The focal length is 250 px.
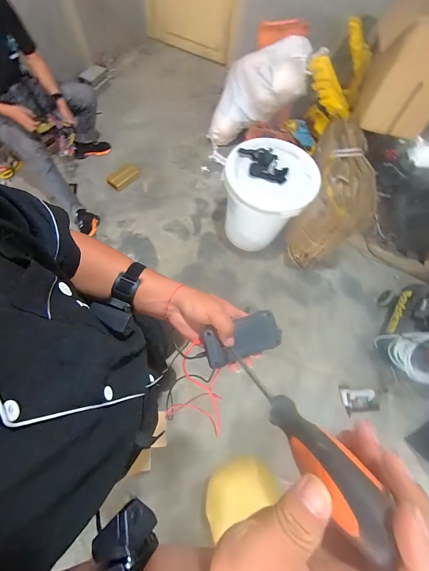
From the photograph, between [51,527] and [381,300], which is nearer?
[51,527]

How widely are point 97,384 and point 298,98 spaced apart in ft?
6.086

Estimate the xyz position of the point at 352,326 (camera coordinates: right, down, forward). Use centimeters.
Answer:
(76.6, 22.2, 145.4)

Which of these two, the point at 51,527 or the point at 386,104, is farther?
the point at 386,104

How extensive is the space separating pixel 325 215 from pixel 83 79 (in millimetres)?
1968

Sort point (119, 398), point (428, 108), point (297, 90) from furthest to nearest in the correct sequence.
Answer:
point (297, 90) → point (428, 108) → point (119, 398)

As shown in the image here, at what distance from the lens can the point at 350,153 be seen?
1.253 meters

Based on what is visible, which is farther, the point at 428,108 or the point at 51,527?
the point at 428,108

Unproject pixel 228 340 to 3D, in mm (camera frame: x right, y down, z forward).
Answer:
(19, 75, 353)

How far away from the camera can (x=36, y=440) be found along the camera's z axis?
214 millimetres

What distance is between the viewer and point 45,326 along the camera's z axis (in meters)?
0.245

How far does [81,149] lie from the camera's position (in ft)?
5.345

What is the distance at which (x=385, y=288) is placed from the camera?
5.115 feet

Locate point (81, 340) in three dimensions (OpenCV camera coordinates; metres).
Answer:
(-0.147, 0.060, 0.278)

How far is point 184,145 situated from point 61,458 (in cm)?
201.0

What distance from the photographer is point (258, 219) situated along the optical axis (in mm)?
1250

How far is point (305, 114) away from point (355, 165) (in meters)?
0.725

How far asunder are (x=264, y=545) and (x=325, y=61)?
180.8 cm

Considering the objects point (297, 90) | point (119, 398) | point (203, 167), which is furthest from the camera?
point (203, 167)

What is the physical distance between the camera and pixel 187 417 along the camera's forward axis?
1.289 metres

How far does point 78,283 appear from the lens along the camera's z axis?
366 millimetres

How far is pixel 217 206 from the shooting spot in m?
1.690

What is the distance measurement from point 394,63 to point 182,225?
54.24 inches
